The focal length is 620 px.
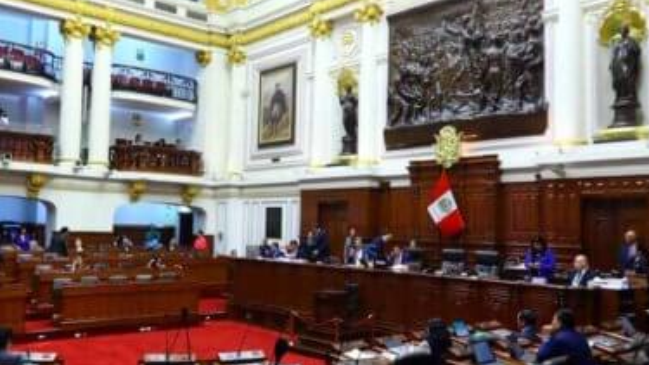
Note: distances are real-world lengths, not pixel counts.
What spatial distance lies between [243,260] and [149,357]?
7068 millimetres

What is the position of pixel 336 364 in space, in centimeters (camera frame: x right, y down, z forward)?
(7, 137, 469)

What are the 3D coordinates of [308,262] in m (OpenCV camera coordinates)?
(-0.31, 1.40, 10.89)

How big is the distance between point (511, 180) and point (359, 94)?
4235 mm

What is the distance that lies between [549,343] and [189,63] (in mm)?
18802

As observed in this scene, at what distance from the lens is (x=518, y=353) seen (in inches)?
200

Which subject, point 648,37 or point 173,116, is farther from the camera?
point 173,116

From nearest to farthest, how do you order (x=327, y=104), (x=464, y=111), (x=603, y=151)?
(x=603, y=151) < (x=464, y=111) < (x=327, y=104)

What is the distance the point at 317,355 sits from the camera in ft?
27.0

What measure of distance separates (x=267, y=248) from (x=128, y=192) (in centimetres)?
528

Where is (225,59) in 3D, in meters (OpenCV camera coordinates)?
(-2.99, -3.65, 18.23)

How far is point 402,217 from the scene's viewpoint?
497 inches

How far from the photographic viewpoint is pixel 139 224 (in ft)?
68.8

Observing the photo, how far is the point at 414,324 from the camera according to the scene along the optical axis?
9092 mm

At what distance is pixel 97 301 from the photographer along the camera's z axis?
8993 mm

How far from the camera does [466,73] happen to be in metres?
12.1

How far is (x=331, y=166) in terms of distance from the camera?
46.3 ft

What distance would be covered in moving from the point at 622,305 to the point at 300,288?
188 inches

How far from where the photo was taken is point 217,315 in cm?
1140

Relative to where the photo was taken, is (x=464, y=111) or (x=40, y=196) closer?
(x=464, y=111)

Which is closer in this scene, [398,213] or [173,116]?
[398,213]

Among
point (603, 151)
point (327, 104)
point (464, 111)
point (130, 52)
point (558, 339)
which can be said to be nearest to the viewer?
point (558, 339)

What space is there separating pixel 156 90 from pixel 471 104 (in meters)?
10.1
